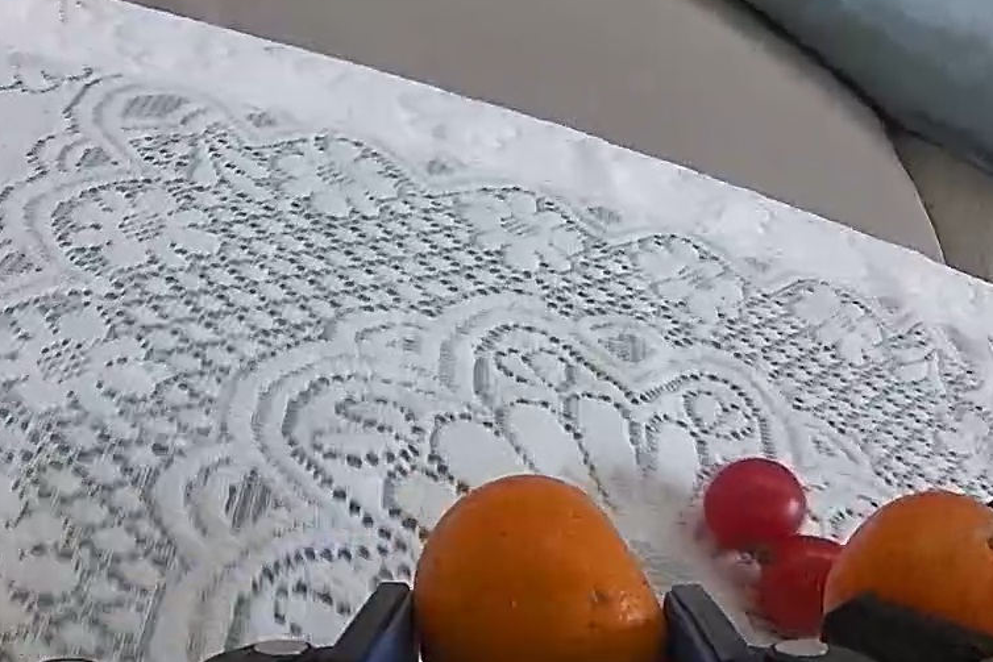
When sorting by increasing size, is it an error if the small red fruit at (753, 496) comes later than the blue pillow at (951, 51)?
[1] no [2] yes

2

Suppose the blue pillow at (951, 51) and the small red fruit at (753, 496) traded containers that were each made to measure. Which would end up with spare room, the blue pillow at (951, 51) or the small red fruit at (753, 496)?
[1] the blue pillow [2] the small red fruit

2

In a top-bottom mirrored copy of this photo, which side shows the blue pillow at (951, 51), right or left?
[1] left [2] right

2

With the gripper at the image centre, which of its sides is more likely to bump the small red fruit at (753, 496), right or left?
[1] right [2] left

1

